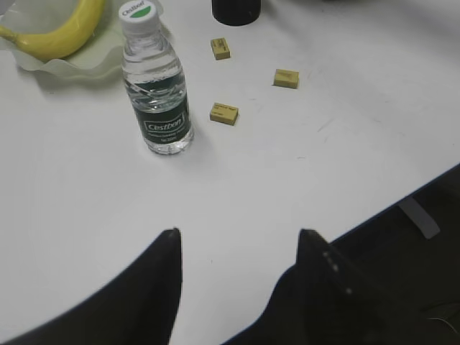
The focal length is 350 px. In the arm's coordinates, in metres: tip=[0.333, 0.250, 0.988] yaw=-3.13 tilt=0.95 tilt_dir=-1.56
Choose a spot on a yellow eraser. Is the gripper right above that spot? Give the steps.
Yellow eraser: pixel (226, 114)
Where the gripper would land: (231, 342)
Offset right in the image ≈ -0.009 m
Offset up in the image ≈ 0.248 m
Image right, in the arm's axes = (cos(yaw), sin(yaw)) = (cos(-3.13), sin(-3.13)) = (-1.000, -0.012)
Image up, in the arm's axes = (-sin(yaw), cos(yaw)) = (0.012, -1.000)
Move = offset right × image right + offset up × image up = -0.009 × (-1.000, -0.012) + 0.248 × (0.012, -1.000) = (0.012, -0.248) m
Goal = tip + move = (0.333, 0.250) + (0.012, -0.248) = (0.345, 0.002) m
Distance to move = √(0.012² + (-0.248)²) = 0.248 m
Lined up (within 0.02 m)? 0.248 ≥ 0.02, so no
